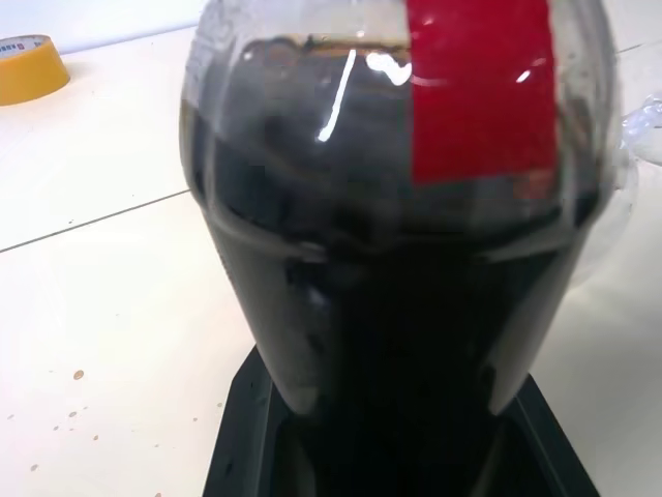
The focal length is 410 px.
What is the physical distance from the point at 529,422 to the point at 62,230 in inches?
9.90

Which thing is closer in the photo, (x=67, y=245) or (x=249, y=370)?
(x=249, y=370)

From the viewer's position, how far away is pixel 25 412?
0.153 metres

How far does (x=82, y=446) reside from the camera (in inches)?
5.57

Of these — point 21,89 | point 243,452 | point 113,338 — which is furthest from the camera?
point 21,89

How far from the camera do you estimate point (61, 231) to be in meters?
0.230

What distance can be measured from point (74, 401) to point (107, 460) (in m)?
0.030

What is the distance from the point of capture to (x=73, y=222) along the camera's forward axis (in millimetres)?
235

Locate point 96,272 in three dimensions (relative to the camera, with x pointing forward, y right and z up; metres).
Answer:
(0.204, -0.117, -0.010)

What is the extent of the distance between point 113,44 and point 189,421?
0.546 meters

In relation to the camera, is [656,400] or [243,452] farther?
[656,400]

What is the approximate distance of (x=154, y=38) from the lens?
521 mm

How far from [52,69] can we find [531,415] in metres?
0.491

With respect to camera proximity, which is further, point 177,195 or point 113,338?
point 177,195

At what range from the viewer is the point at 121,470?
13.5 cm

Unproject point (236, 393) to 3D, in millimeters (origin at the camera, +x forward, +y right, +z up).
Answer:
(65, -15, -23)

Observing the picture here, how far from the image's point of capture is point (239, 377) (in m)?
0.068

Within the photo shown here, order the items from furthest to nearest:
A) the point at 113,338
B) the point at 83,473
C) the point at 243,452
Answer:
the point at 113,338 > the point at 83,473 > the point at 243,452

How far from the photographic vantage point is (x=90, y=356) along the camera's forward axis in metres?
0.168

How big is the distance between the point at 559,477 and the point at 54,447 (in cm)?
15.9

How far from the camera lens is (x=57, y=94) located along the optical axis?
0.396 meters

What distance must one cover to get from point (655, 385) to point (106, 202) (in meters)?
0.282

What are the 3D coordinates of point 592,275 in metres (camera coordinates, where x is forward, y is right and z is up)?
(0.178, 0.115, -0.010)
